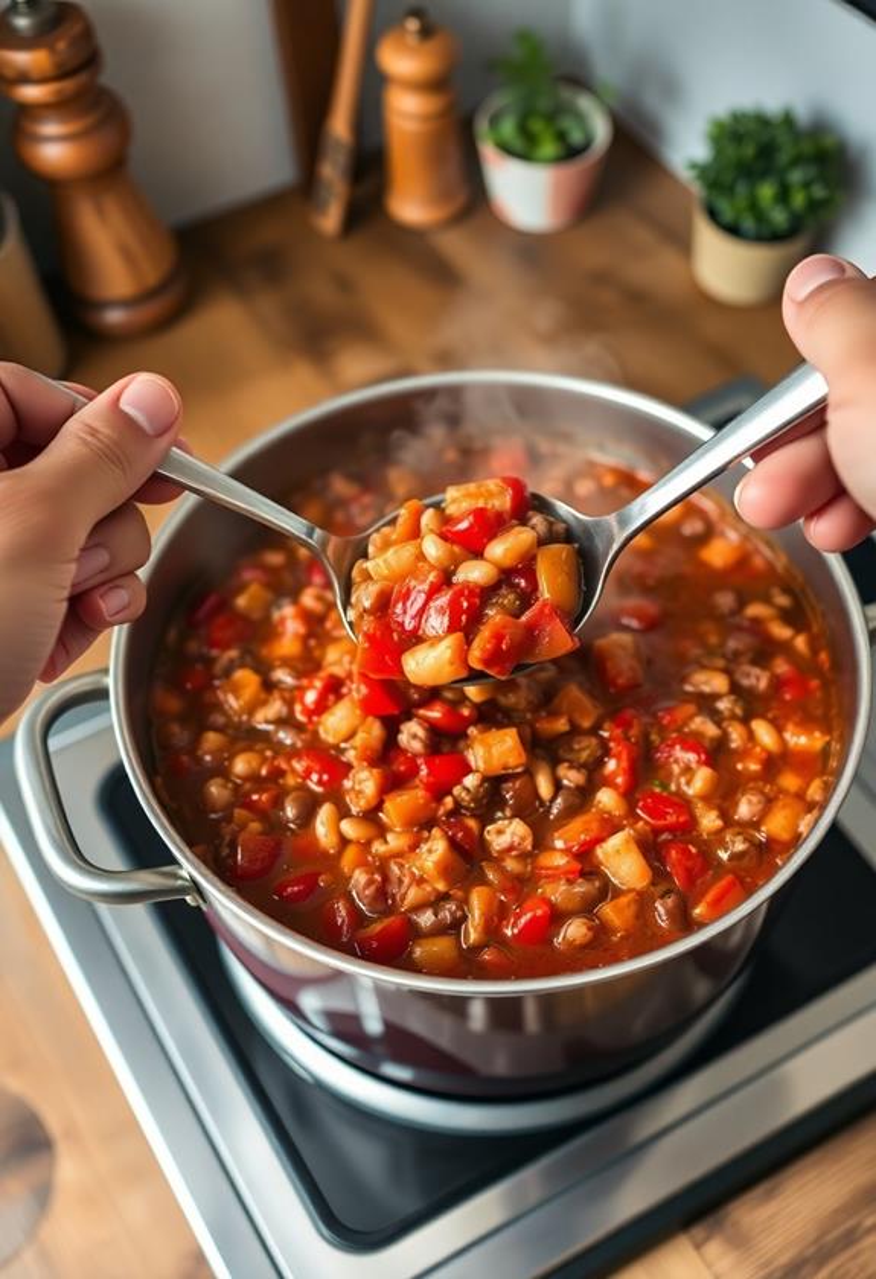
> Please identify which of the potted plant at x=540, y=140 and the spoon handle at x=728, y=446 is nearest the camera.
The spoon handle is closer.
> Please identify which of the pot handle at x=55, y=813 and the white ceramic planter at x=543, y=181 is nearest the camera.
The pot handle is closer.
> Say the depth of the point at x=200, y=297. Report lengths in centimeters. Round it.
Roughly 108 centimeters from the viewpoint.
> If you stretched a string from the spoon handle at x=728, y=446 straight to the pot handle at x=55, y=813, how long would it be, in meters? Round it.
Close to 0.27 meters.
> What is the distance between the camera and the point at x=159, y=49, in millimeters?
Roughly 1024 millimeters from the viewpoint.
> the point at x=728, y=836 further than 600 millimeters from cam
yep
